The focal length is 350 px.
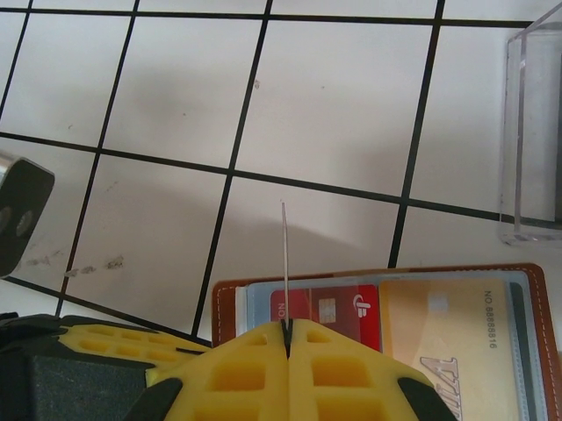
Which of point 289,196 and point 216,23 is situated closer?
point 289,196

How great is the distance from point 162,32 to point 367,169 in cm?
16.7

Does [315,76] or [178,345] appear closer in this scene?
[178,345]

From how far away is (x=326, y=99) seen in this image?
7.77 inches

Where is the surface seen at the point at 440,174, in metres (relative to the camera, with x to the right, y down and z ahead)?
(0.082, -0.021, 0.177)

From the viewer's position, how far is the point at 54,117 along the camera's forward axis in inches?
9.78

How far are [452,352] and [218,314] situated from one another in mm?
120

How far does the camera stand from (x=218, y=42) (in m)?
0.221

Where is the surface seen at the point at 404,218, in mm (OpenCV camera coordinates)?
(64, 2, 178)

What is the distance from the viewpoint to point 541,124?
0.549 feet

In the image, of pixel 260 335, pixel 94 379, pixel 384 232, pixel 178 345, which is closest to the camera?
pixel 260 335

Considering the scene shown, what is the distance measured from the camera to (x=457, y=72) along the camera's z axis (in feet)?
0.592

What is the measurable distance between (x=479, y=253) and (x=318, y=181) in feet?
0.289

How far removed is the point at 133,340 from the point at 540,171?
199 mm

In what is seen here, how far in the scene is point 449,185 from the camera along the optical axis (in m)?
0.175

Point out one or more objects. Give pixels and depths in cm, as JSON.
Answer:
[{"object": "card holder", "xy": [226, 311], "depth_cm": 19.2}]

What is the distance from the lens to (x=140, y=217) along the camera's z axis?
0.219 meters

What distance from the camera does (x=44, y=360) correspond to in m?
0.102
